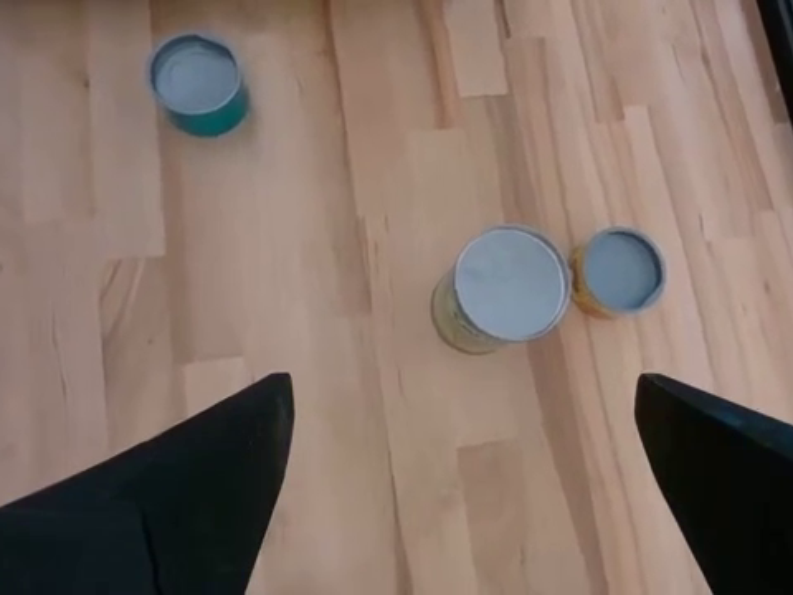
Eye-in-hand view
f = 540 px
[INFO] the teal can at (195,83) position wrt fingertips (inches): left 6.7, up 2.7, forward 12.3
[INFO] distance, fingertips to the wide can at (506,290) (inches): 8.1
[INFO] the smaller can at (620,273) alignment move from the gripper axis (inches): right 5.3, down 2.5
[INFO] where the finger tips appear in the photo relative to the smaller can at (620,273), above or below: below
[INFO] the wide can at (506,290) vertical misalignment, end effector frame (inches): down 1.8
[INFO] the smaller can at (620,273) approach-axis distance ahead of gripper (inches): 11.1
